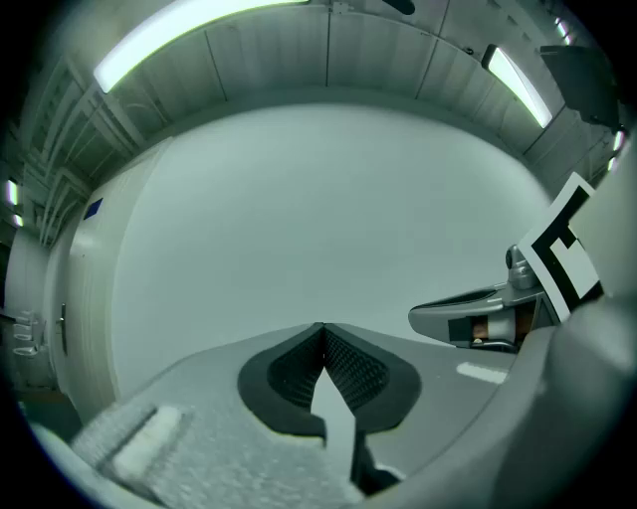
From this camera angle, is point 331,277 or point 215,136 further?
point 215,136

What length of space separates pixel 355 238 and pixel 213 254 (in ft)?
1.130

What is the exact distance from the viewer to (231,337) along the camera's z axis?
0.870 ft

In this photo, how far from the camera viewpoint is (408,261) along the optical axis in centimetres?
33.9

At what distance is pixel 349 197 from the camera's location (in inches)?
14.93

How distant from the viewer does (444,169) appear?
1.426 ft

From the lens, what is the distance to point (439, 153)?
458 millimetres

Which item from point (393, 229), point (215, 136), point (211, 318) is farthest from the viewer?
point (215, 136)

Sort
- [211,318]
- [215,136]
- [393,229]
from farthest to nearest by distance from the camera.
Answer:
1. [215,136]
2. [393,229]
3. [211,318]

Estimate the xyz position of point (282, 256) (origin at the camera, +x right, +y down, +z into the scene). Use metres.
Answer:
(-0.084, 0.012, 0.325)

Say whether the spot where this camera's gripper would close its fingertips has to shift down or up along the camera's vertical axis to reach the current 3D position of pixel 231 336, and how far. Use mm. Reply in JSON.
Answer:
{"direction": "down", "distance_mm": 127}

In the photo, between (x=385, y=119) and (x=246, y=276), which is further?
(x=385, y=119)

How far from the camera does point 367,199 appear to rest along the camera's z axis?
0.380 m

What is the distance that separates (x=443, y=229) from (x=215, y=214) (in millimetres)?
650

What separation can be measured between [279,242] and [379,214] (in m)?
0.262

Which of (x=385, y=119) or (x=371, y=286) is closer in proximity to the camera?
(x=371, y=286)

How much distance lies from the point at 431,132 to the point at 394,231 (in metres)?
0.629

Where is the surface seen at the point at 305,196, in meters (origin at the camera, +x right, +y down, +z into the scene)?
(-0.040, -0.144, 0.375)

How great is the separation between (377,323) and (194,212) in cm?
55.9

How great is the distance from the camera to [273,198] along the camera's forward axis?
0.369 meters

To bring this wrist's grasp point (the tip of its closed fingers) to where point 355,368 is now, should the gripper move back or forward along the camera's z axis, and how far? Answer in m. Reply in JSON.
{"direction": "back", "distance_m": 0.042}

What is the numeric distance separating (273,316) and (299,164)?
413 millimetres

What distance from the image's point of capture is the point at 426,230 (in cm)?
36.6

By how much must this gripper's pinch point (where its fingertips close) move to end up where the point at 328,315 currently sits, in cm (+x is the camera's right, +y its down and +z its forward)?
(1.0, 7.8, 18.4)

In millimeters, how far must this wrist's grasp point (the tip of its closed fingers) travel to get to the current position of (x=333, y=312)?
201

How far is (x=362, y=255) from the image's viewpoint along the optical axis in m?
0.336

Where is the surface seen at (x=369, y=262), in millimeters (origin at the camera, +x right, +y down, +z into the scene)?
(113, 26, 332)
